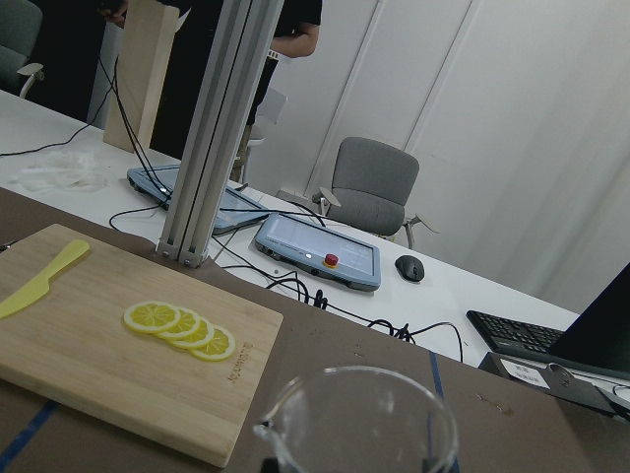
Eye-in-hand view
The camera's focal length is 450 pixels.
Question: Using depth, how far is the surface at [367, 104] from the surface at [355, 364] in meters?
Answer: About 2.02 meters.

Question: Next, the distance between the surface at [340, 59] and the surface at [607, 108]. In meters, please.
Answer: About 1.38 meters.

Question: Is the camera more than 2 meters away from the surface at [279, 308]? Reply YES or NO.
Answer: NO.

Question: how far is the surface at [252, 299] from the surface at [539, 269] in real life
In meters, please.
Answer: About 2.20 meters.

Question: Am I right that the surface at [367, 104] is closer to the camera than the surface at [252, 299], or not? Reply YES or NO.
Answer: NO.

